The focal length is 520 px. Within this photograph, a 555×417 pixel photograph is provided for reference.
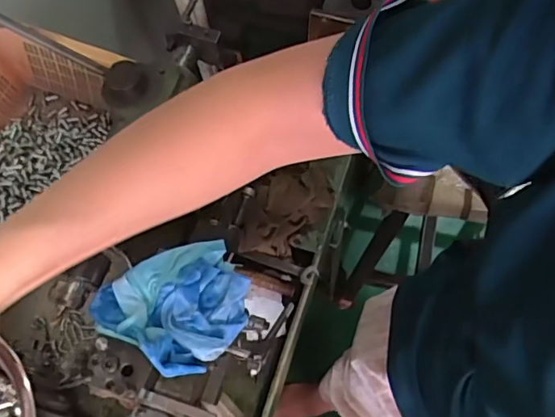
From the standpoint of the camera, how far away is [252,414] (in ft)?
2.04

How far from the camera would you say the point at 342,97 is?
0.27 m

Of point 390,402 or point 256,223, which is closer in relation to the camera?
point 390,402

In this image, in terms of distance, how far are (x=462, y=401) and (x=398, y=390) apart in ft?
0.42

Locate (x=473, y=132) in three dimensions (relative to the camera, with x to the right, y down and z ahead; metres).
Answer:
(0.091, -0.035, 0.236)

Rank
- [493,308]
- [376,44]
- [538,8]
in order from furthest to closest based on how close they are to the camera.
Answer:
[493,308]
[376,44]
[538,8]

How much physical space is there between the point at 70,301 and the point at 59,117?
1.316 ft

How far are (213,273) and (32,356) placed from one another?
19.8 centimetres

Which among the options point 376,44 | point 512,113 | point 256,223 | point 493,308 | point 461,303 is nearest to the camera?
point 512,113

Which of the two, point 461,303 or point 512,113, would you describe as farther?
point 461,303

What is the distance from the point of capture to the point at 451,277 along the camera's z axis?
1.499ft

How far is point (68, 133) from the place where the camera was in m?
0.74

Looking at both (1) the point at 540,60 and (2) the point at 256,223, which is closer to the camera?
(1) the point at 540,60

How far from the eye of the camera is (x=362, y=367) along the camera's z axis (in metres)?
0.58

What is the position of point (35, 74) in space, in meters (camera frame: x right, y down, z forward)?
(-0.343, -0.189, 0.746)

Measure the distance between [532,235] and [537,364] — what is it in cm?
7.5

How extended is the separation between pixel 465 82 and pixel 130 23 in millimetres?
1382

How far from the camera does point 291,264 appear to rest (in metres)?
0.67

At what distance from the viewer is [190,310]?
434 millimetres

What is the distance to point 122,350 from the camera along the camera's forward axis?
420 millimetres

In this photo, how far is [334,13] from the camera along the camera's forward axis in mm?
835

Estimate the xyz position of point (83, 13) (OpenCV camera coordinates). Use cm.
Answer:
(-49.9, -50.2, 135.3)

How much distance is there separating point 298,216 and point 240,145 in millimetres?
346
